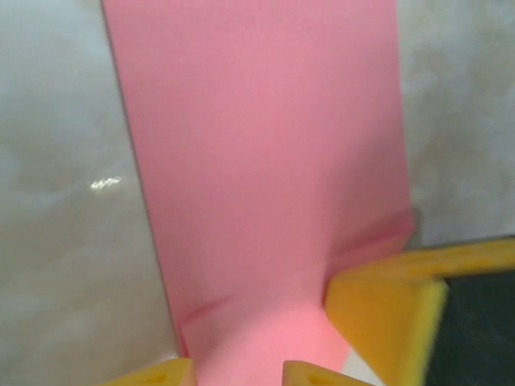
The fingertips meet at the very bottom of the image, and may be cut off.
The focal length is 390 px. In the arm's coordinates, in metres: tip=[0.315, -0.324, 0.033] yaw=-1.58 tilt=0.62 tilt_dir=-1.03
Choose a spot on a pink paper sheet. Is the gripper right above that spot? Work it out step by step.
Pink paper sheet: pixel (263, 105)
Where the gripper would land: (205, 349)
Offset right in the picture ~ 0.018 m
Offset up in the picture ~ 0.069 m
Picture right, in the arm's axes = (cos(yaw), sin(yaw)) = (cos(-1.58), sin(-1.58)) = (-0.009, -1.000)
Picture up, in the arm's axes = (-sin(yaw), cos(yaw)) = (1.000, -0.009)
Move = offset right * picture right + offset up * picture up = 0.018 * (-0.009, -1.000) + 0.069 * (1.000, -0.009) = (0.069, -0.019) m
Target = tip + move = (0.315, -0.324) + (0.069, -0.019) = (0.384, -0.343) m
Length of the move = sqrt(0.069**2 + (-0.019)**2) = 0.072 m
Lined up (within 0.02 m)? 0.072 >= 0.02, so no
